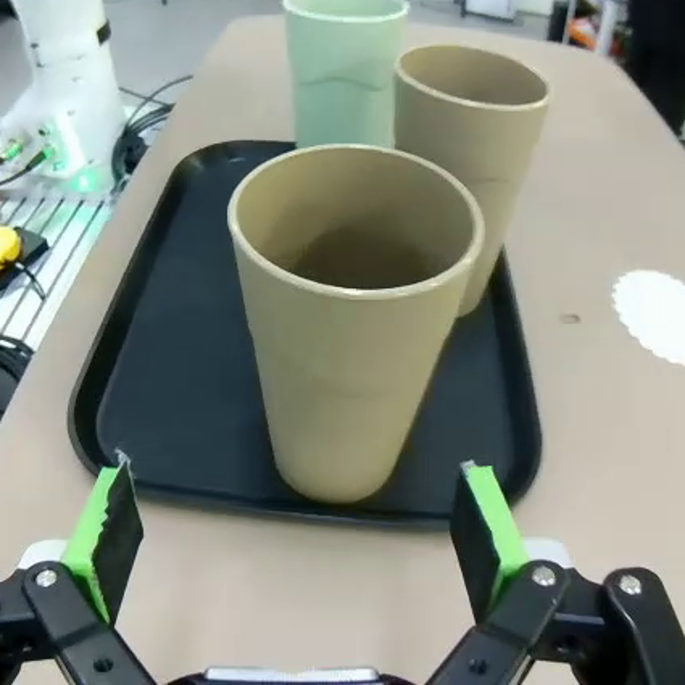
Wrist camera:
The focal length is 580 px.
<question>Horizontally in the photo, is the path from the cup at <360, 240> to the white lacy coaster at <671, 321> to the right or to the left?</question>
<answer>right</answer>
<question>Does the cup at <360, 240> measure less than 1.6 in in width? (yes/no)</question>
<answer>no</answer>
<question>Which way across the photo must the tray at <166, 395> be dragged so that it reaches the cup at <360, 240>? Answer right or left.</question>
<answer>right</answer>
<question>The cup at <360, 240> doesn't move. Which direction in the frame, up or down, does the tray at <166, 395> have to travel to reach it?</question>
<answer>up</answer>
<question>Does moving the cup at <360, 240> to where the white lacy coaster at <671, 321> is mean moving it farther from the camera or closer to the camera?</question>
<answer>farther</answer>
